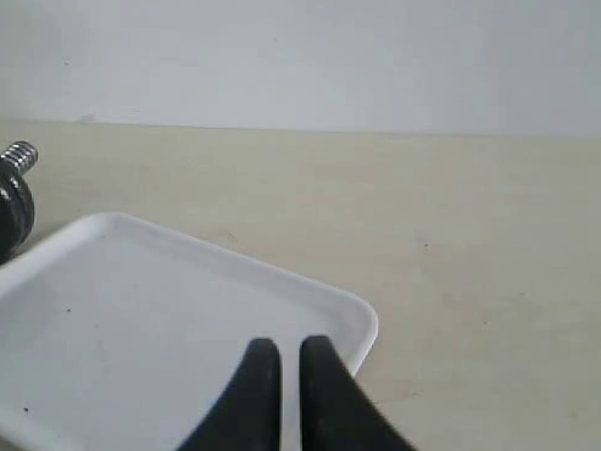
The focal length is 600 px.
Could you estimate how far the spot at pixel 454,222 is from the camera?
[A] 0.255m
[B] 0.126m
[C] 1.044m
[D] 0.516m
=> [D]
Could you estimate how far the spot at pixel 51,333 is from the camera?
[A] 1.103m
[B] 0.226m
[C] 0.650m
[D] 0.383m
=> [D]
Could you estimate how far the spot at pixel 476,265 is from the camera?
[A] 2.150m
[B] 0.465m
[C] 4.626m
[D] 0.999m
=> [B]
Could you estimate how far the spot at pixel 387,149 is from the camera?
[A] 3.069m
[B] 1.819m
[C] 1.078m
[D] 0.639m
=> [D]
